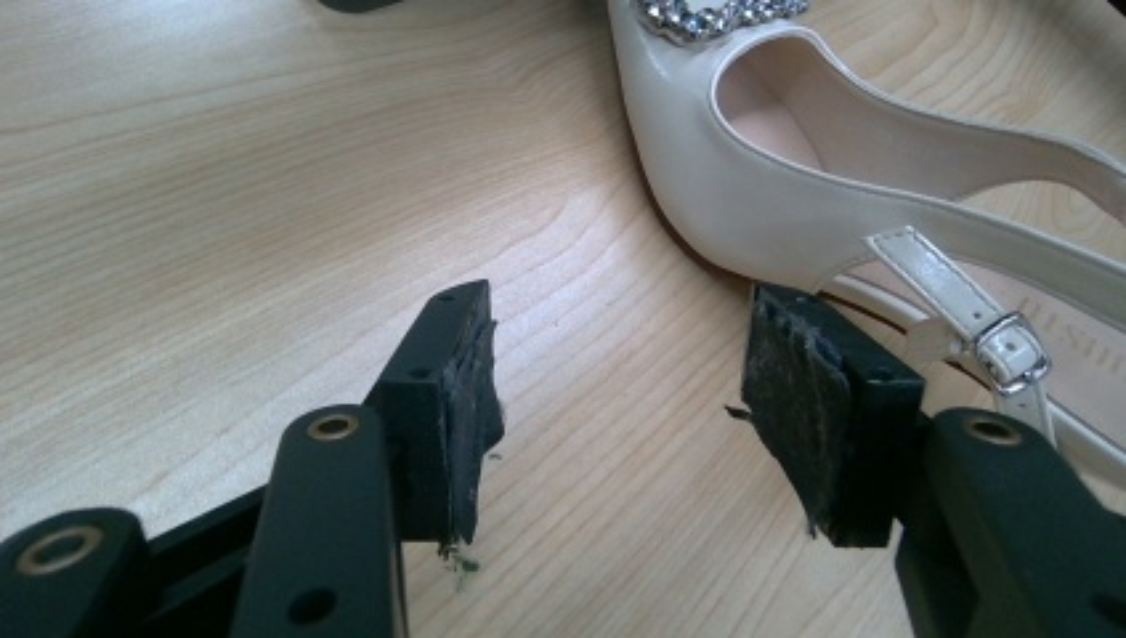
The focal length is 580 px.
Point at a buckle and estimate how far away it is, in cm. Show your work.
Location: (1010, 381)
Endpoints: (985, 369), (1037, 337)
Size in pixels = √((1037 - 985)² + (369 - 337)²) = 61 px
Physical size ≈ 1.2 cm
Distance = focal length × physical size / size in pixels = 580 × 1.2 / 61 = 11.4 cm
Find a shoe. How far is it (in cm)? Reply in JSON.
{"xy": [811, 176], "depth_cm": 15.0}
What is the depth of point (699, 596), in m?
0.15
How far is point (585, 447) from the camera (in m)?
0.15
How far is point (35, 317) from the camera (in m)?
0.13
